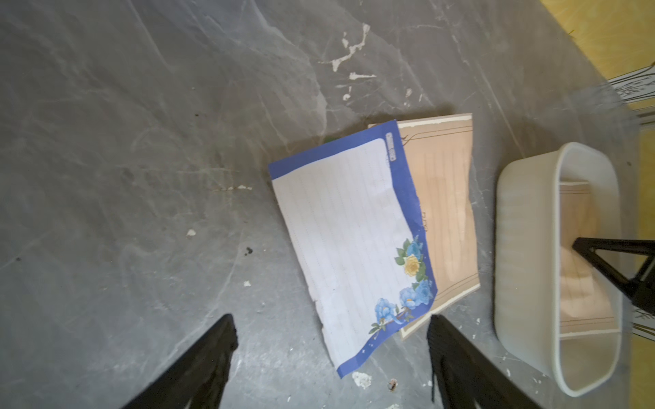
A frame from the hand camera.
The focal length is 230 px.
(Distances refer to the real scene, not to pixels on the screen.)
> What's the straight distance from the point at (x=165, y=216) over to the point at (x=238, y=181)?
Approximately 48 millimetres.
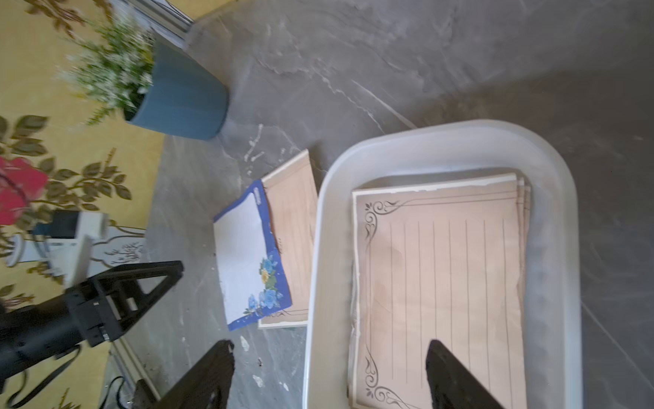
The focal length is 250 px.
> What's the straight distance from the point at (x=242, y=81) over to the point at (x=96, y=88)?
Approximately 204 millimetres.
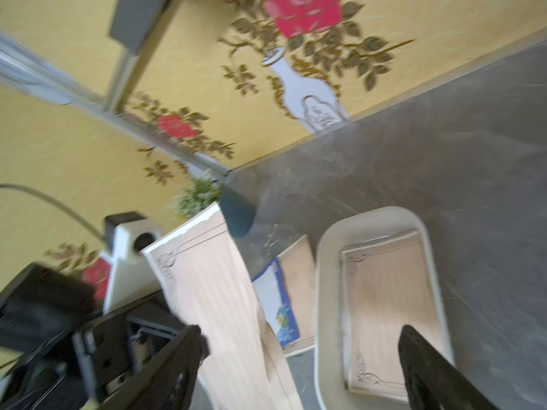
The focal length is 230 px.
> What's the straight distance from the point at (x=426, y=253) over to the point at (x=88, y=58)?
Approximately 789 millimetres.
